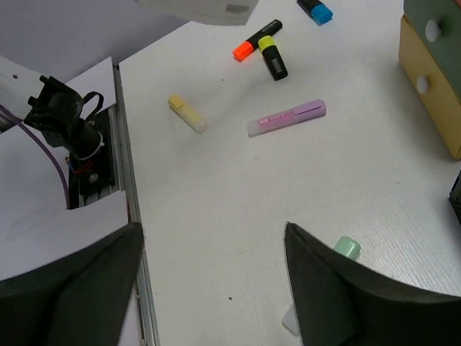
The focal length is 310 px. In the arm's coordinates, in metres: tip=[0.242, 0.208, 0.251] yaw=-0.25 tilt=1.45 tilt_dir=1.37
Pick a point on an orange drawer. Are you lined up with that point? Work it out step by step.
Orange drawer: at (459, 127)
Spot straight below the gripper: (296, 318)
Error right in the picture ~ 0.196 m
Error up in the picture ~ 0.165 m
Picture right, in the arm's axes = (cos(yaw), sin(yaw)) = (cos(-0.25), sin(-0.25)) = (0.969, -0.247)
Picture up, in the arm's axes = (-sin(yaw), cos(yaw)) = (0.247, 0.969)
Move = error right * picture right + error up * picture up = 0.196 * (0.969, -0.247) + 0.165 * (0.247, 0.969) = (0.231, 0.111) m
New position = tip + move = (0.242, 0.208) + (0.231, 0.111) = (0.473, 0.319) m
Length of the move = sqrt(0.231**2 + 0.111**2) = 0.256 m
Lined up (within 0.02 m)? 0.256 >= 0.02, so no
